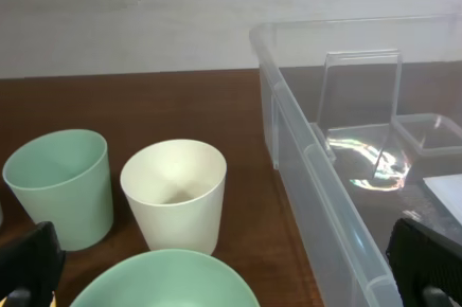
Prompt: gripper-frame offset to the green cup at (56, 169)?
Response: left 6.2 inches; down 4.3 inches; forward 7.4 inches

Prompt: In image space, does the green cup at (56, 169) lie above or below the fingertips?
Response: above

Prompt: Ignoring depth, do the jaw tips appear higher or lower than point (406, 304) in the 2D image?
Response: higher

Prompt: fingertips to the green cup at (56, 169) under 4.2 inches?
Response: no

